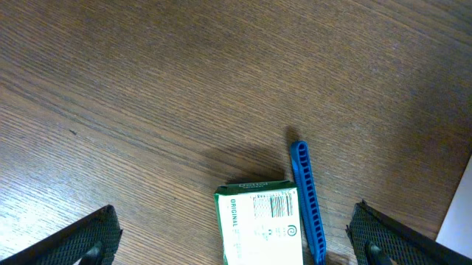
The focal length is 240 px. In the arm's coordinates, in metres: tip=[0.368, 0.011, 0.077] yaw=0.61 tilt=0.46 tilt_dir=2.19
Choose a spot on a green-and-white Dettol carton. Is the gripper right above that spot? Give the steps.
Green-and-white Dettol carton: at (258, 213)
Where the gripper would land: (235, 177)
Gap right in the picture ≈ 0.015 m
Gap up in the picture ≈ -0.018 m
Picture right, in the arm's axes = (cos(yaw), sin(yaw)) = (cos(0.61), sin(0.61)) = (0.820, 0.573)
Picture up, in the arm's axes = (-sin(yaw), cos(yaw)) = (-0.573, 0.820)
Move = gap right × picture right + gap up × picture up = 0.015 × (0.820, 0.573) + (-0.018) × (-0.573, 0.820) = (0.023, -0.006) m
Target = tip + move = (0.368, 0.011) + (0.023, -0.006) = (0.391, 0.005) m
Distance to move = √(0.023² + (-0.006)²) = 0.024 m
Lined up (within 0.02 m)? 0.024 ≥ 0.02, so no
